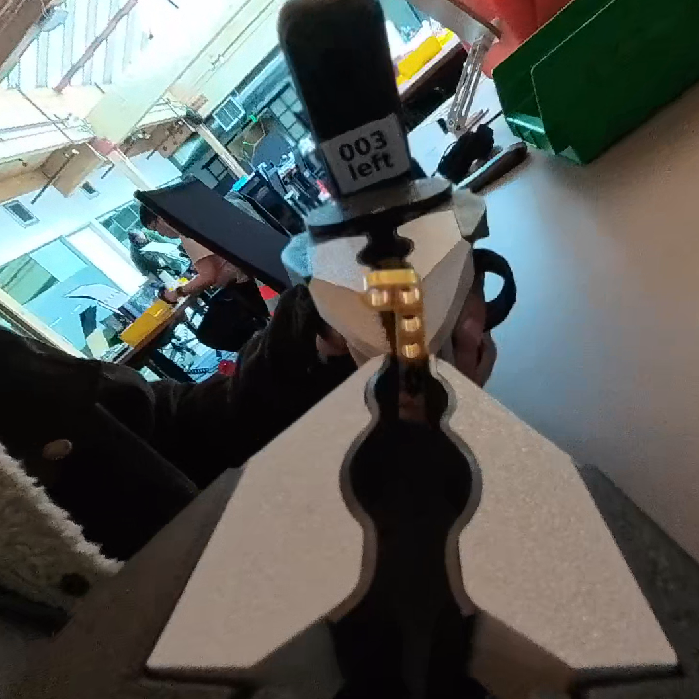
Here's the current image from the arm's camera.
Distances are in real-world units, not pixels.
Report the point-to-point distance between point column 30, row 364 and point column 206, row 284.
Roughly 331.6 cm
Estimate depth: point column 206, row 284.
Roughly 357.8 cm
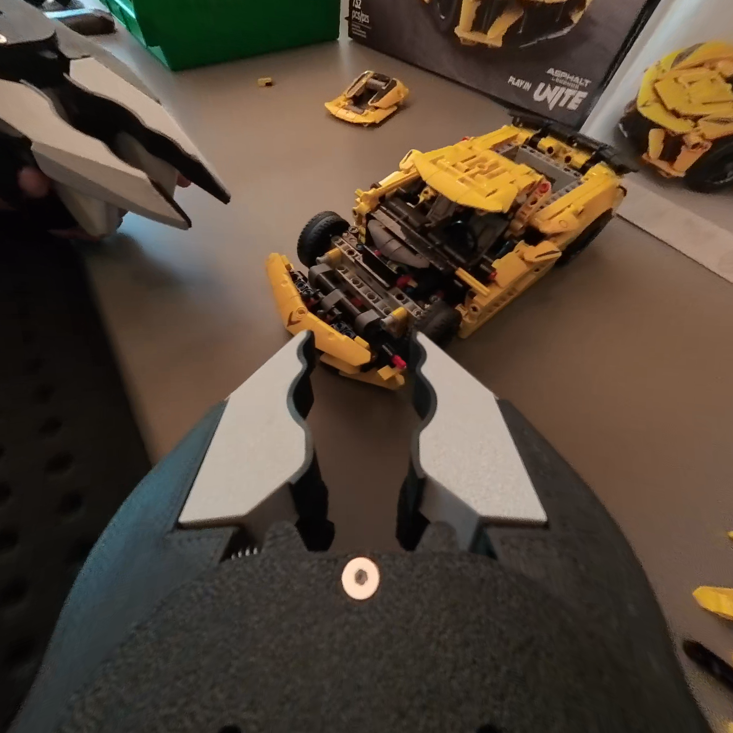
Report the point-to-point distance between point column 538, row 337 and the detached yellow panel at column 367, row 99.
Roughly 37.0 cm
Estimate depth: the detached yellow panel at column 367, row 99.
Roughly 37.9 cm
